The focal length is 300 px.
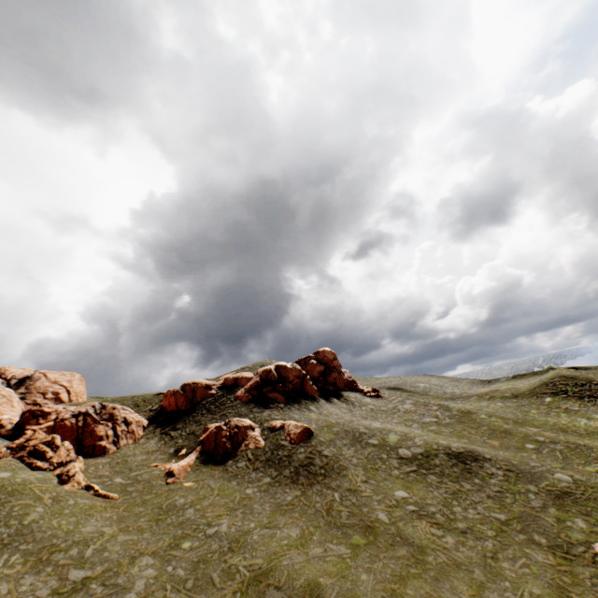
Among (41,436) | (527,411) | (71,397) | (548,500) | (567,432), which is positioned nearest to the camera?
(548,500)

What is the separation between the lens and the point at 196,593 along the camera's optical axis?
16.1 meters

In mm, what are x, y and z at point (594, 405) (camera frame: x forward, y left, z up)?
(42938, -42468, -15229)

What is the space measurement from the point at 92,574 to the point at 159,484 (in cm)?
1014

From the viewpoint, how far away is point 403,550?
61.4ft

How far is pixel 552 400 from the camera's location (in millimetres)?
46469

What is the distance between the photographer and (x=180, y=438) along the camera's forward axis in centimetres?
3562

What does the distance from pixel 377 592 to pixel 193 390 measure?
112 ft

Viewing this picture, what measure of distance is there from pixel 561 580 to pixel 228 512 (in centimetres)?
2105

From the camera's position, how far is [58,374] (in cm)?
6294

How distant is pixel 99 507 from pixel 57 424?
49.9 ft

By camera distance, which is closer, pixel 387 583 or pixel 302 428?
pixel 387 583

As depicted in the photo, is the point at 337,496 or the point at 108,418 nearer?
the point at 337,496

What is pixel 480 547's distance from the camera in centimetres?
1931

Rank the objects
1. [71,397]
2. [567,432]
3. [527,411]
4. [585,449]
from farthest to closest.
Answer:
[71,397], [527,411], [567,432], [585,449]

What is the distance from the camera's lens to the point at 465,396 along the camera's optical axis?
5866 centimetres

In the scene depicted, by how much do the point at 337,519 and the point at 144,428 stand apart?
2922 centimetres

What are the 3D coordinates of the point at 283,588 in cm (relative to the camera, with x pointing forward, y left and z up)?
(1606, 83, -1554)

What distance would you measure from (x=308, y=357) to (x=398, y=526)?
32965 millimetres

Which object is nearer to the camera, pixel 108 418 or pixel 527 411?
pixel 108 418

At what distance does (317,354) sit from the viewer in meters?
53.0

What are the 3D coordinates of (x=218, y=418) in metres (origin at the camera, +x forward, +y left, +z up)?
(37.62, 10.17, -14.99)

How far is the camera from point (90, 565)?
17344 mm
